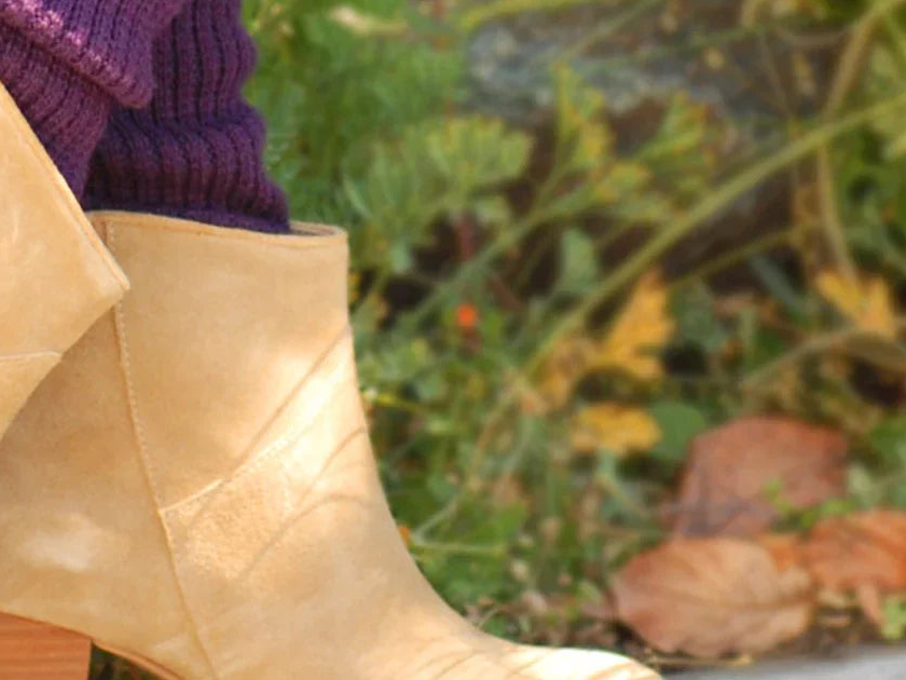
### The fallen leaf at column 713, row 596 from the tan suede ankle boot at column 243, row 546, distance?
[a] 51 cm
[b] 18 cm
[c] 30 cm
[d] 87 cm
[c]

### Looking at this photo, what's the depth of pixel column 280, row 287?
[a] 730 cm
[b] 108 cm
[c] 385 cm
[d] 204 cm
[b]

### Estimate, in the real 3D scene, the distance from pixel column 812, row 287 to pixel column 280, row 287.
[a] 14 cm
[b] 27 cm
[c] 8 cm
[d] 52 cm
[d]

### How far back from the lens is the tan suede ankle boot at column 243, row 546?
[a] 194 cm
[b] 106 cm
[c] 32 cm
[d] 58 cm
[b]

### distance camera the fallen leaf at column 713, row 596
[a] 203 cm
[b] 130 cm
[c] 83 cm
[b]

### Tell me the distance from the camera to pixel column 317, row 559.
[a] 108 cm
[b] 439 cm
[c] 217 cm
[a]

